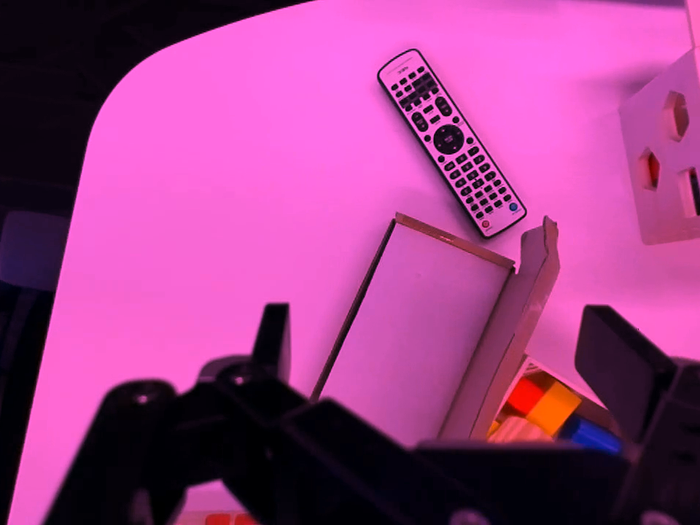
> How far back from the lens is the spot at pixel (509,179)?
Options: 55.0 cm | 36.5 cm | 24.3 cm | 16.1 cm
55.0 cm
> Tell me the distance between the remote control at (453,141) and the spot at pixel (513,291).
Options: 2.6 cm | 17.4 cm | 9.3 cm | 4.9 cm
17.4 cm
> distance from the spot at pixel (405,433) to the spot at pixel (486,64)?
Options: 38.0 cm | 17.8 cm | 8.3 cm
38.0 cm
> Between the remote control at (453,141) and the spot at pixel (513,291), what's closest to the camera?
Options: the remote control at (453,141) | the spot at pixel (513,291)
the spot at pixel (513,291)
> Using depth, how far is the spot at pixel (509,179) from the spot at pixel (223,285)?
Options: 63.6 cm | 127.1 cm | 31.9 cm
31.9 cm
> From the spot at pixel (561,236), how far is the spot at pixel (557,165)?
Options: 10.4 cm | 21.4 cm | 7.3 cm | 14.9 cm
7.3 cm
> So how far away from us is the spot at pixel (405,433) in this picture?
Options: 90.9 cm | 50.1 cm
50.1 cm
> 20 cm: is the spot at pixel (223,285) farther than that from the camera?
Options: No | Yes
Yes
